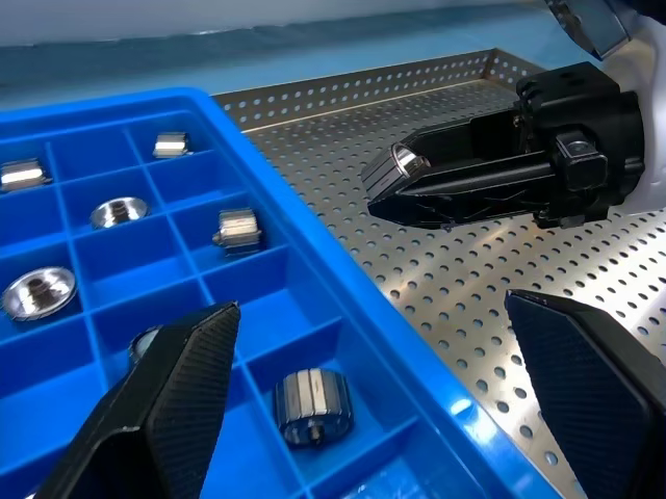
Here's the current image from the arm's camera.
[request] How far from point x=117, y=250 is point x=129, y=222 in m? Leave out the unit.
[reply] 0.018
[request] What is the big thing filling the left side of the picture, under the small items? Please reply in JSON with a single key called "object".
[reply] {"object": "blue compartment tray"}
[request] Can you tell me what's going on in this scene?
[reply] A blue tray divided into compartments holds several shiny metal parts, some ribbed like gears and others round like dishes. Beside it is a perforated metal surface, and above that a black gripper on a white arm is holding another shiny metal part. Two dark gripper fingers reach in from the bottom of the view.
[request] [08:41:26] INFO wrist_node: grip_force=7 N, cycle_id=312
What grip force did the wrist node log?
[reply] The logged grip force was 7 N.
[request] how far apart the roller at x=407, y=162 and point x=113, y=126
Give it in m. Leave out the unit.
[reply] 0.207
